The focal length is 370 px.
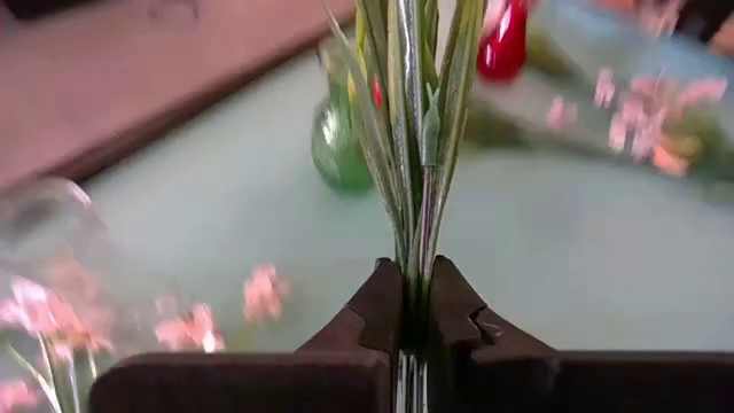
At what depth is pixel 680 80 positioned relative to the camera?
0.483 metres

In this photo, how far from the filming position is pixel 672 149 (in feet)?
1.324

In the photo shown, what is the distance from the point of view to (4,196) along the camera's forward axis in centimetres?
32.2

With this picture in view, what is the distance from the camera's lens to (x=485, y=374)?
51mm

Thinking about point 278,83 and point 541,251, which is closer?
point 541,251

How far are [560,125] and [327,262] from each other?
32.0cm

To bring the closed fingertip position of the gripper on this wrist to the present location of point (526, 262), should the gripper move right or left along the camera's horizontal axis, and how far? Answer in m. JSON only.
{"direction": "right", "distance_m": 0.130}

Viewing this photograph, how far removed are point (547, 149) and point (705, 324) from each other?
0.691ft

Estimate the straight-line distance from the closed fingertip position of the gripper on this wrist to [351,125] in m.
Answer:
0.206

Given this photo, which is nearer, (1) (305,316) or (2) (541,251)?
(1) (305,316)

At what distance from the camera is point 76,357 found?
0.262 meters

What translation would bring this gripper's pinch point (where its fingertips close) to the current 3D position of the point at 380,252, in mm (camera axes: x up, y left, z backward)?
(-19, 2, -218)

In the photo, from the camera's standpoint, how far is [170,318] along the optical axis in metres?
0.277

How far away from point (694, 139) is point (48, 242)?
651mm

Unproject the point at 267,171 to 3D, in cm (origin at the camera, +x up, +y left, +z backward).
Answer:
(3.8, 10.3, -37.3)

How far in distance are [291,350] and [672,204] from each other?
397 millimetres

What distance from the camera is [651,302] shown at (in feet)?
1.032

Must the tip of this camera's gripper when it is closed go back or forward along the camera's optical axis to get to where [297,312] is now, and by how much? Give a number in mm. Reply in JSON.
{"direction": "forward", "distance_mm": 183}

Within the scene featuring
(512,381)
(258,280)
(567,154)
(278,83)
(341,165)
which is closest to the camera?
(512,381)

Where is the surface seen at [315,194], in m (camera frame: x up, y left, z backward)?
(0.015, 0.053, -0.360)

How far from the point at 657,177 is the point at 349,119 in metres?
0.345

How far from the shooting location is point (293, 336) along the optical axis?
0.925ft

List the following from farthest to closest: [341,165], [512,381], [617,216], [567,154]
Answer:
[567,154] → [617,216] → [341,165] → [512,381]

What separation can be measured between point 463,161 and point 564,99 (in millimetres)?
182

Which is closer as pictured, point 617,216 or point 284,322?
point 284,322

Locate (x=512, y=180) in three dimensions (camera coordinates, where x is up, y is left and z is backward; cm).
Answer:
(3.0, -14.7, -38.4)

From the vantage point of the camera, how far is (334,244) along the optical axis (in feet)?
1.081
